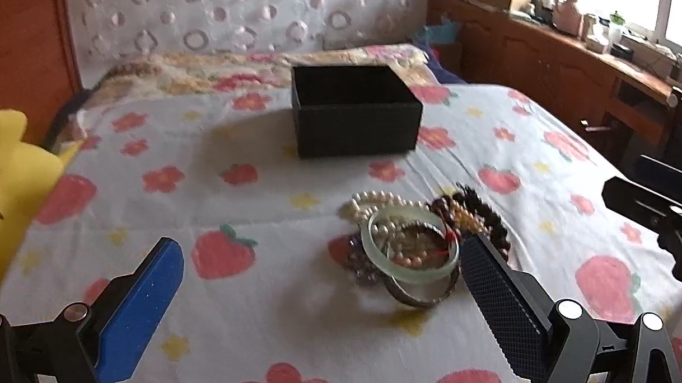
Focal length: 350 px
* **the black box seen at (346,110) physical width (mm):** 130
* **est. distance the floral quilt seen at (278,373) to the yellow plush toy seen at (29,174) (mm):** 592
